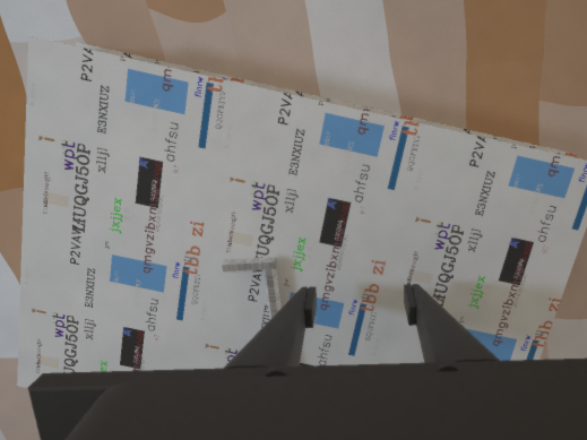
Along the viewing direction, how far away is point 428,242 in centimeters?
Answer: 16.0 cm.
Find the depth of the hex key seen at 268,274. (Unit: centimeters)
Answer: 16.8 cm.
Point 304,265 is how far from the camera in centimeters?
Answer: 16.9 cm.
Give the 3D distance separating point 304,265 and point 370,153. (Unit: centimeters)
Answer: 4.4 cm.
